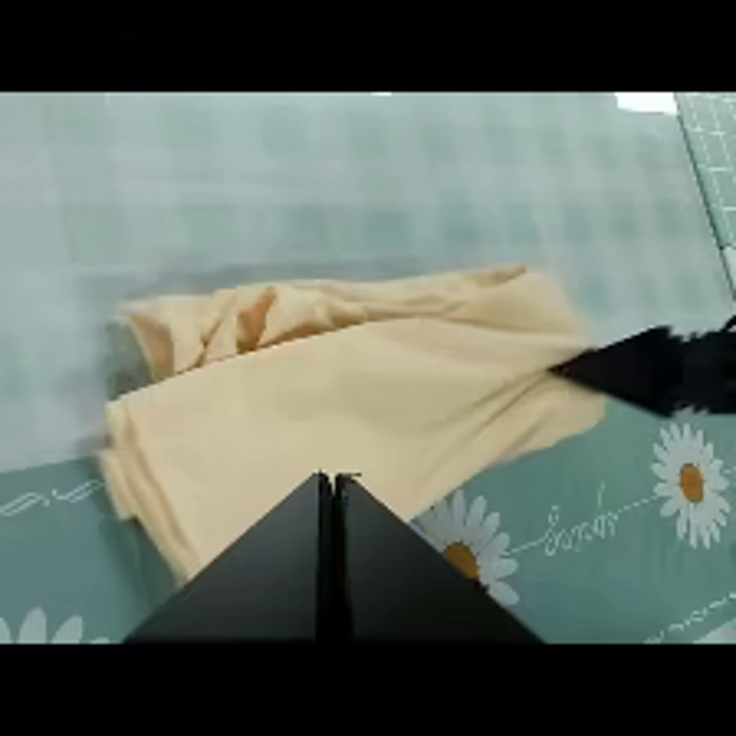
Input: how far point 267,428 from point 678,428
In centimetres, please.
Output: ~46.5 centimetres
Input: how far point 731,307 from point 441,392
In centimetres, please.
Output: ~48.4 centimetres
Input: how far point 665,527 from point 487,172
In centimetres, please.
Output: ~35.6 centimetres
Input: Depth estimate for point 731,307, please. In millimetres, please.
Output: ~864 millimetres
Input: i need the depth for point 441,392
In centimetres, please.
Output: ~55.0 centimetres
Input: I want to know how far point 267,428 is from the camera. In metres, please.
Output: ~0.480 metres
